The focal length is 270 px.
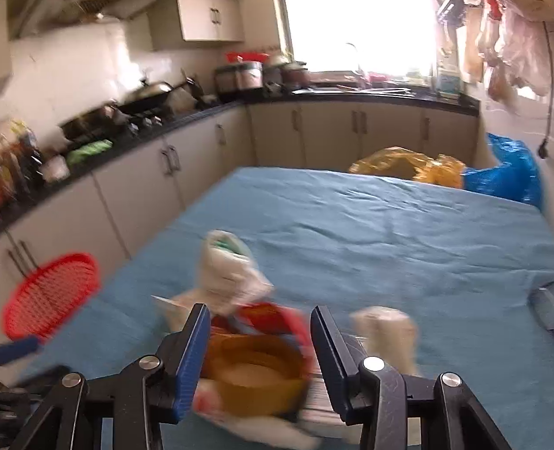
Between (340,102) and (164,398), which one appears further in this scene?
(340,102)

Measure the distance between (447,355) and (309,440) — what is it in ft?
0.48

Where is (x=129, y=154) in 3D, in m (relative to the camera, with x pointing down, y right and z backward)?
(-0.291, -0.586, -0.949)

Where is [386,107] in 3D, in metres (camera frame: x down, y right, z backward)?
(-0.654, 0.616, -1.322)

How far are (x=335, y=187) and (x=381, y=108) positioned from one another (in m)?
1.13

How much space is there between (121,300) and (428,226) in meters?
0.44

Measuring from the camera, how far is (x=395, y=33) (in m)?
1.47

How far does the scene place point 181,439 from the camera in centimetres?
15.0

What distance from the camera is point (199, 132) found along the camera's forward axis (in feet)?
4.30

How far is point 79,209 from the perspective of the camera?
0.77 meters

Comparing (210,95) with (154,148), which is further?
(210,95)

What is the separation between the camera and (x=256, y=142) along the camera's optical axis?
5.817 feet

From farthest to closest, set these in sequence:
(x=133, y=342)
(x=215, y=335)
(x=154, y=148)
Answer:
(x=154, y=148) > (x=133, y=342) > (x=215, y=335)

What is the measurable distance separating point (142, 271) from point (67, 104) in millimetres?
1349

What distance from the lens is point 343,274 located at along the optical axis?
0.990 feet

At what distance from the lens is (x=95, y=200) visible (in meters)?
0.83

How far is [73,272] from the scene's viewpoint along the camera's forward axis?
1.267 ft

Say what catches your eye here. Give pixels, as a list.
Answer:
- tan box (259,373)
